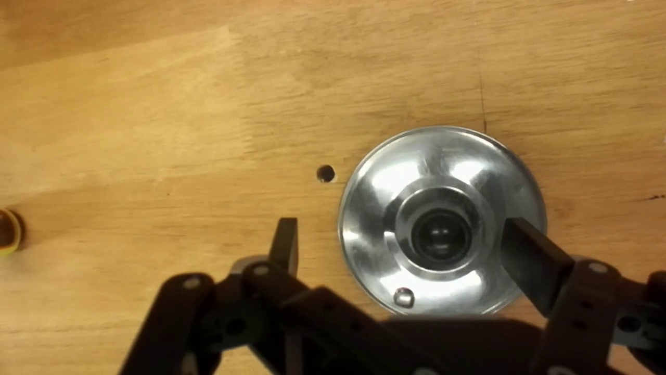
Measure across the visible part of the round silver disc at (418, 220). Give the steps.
Physical size ≈ 9.5 cm
Endpoints: (338, 220), (546, 220)
Size in pixels = 546 - 338 = 208 px
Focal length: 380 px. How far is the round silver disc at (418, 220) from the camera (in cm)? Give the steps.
Depth = focal length × physical size / size in pixels = 380 × 9.5 / 208 = 17.4 cm
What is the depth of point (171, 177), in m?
0.22
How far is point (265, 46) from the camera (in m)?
0.20
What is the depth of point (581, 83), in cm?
17.4
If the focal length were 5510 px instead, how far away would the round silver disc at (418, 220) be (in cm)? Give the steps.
Depth = focal length × physical size / size in pixels = 5510 × 9.5 / 208 = 251.7 cm
